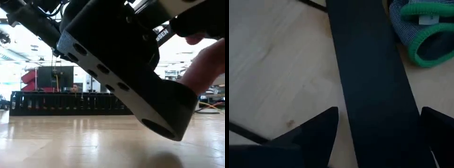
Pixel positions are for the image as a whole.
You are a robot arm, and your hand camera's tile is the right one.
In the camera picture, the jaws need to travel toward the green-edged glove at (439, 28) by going up.
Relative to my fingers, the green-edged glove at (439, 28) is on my right.
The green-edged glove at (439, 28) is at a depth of four inches.
